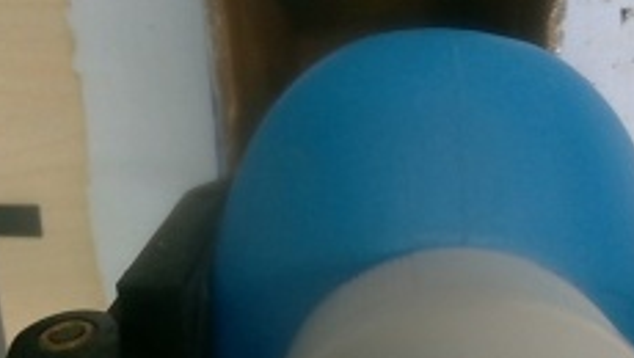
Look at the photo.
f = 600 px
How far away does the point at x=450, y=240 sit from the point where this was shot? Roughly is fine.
7 centimetres
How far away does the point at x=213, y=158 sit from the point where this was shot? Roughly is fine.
36 centimetres
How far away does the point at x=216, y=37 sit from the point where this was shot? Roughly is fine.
17 centimetres
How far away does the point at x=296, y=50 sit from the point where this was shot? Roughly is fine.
32 centimetres
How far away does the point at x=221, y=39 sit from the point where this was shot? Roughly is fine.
17 centimetres
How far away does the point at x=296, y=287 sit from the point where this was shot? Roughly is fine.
7 centimetres
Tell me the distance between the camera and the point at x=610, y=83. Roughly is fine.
32 centimetres
